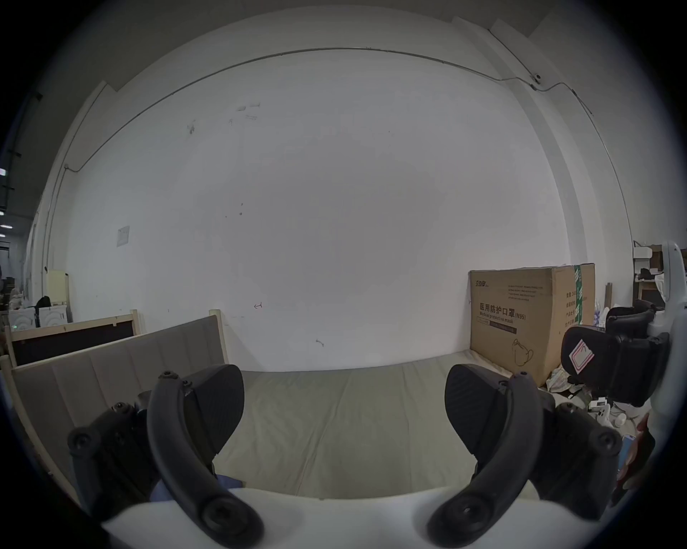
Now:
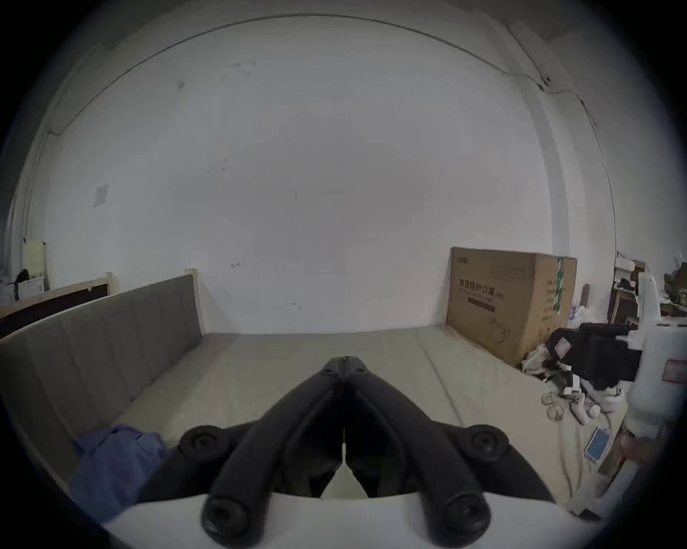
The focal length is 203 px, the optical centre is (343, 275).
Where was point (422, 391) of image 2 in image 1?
[445, 421]
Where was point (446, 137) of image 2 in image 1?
[451, 161]
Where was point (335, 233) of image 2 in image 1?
[353, 271]
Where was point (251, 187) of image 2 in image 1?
[269, 231]
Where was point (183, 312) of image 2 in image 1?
[209, 352]
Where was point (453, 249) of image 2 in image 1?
[471, 273]
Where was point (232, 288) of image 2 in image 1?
[256, 328]
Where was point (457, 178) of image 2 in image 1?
[466, 200]
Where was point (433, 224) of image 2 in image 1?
[448, 251]
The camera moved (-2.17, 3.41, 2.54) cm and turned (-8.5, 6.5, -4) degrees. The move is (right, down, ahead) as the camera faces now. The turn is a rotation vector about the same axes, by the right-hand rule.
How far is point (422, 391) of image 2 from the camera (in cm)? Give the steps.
Match in image 1: (445, 421)
Lens distortion: too large to triangulate
Depth by eye ≈ 57.8 cm
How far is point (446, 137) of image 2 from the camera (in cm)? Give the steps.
Match in image 1: (451, 161)
Lens distortion: too large to triangulate
Depth by eye ≈ 101.8 cm
